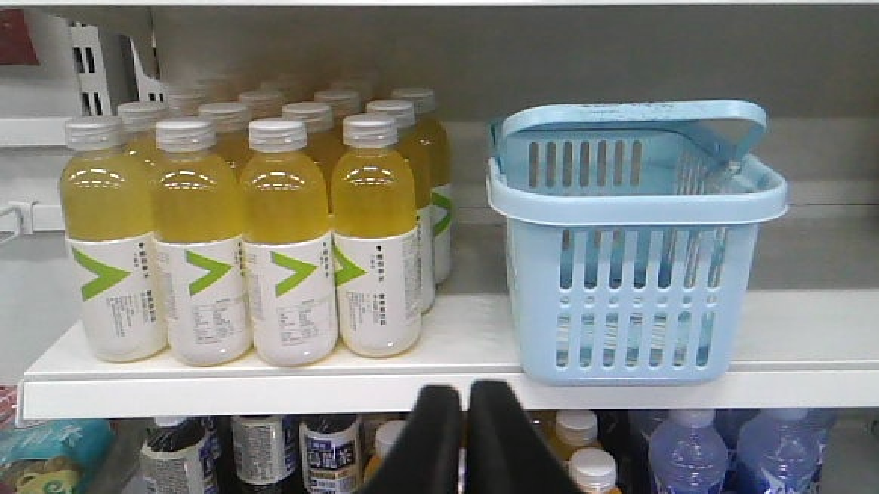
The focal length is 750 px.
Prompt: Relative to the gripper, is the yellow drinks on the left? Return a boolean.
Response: true

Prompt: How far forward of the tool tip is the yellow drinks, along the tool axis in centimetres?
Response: The approach-axis offset between the TCP and the yellow drinks is 40.2 cm.

